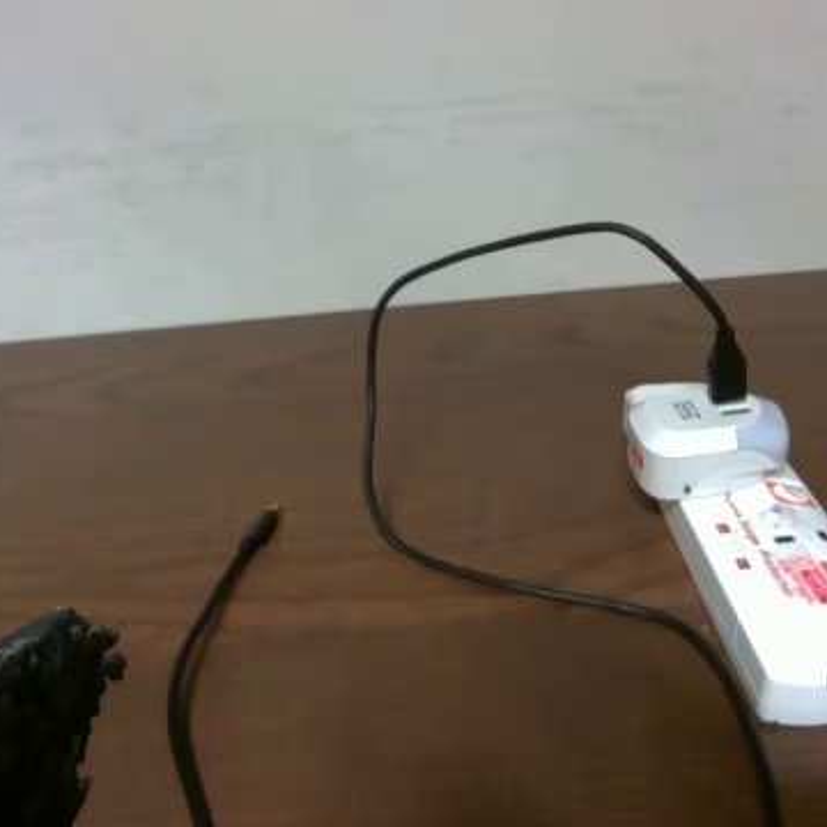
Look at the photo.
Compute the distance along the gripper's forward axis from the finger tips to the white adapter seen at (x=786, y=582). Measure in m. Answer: 0.165 m.
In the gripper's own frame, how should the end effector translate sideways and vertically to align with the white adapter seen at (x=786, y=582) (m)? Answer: Right: 0.128 m / down: 0.110 m.
